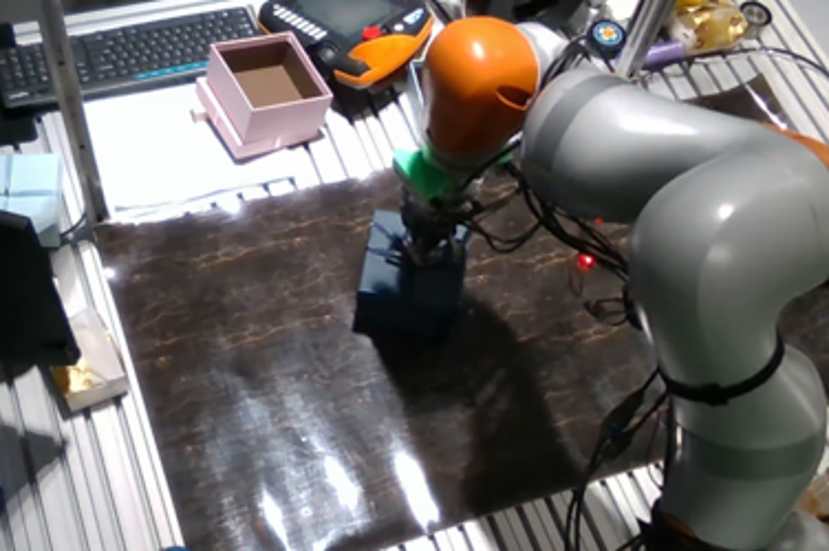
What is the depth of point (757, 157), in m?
0.815
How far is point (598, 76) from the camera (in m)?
0.960
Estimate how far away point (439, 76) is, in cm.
107.7
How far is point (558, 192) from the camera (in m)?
0.963
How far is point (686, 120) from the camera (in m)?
0.899
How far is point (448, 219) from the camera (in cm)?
131.2
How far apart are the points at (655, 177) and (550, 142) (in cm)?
10.6
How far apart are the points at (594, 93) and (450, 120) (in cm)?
20.8
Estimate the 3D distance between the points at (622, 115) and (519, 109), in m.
0.194
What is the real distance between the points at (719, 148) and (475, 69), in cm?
28.7
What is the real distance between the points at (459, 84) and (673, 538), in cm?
51.2
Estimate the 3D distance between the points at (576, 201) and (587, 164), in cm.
4.2
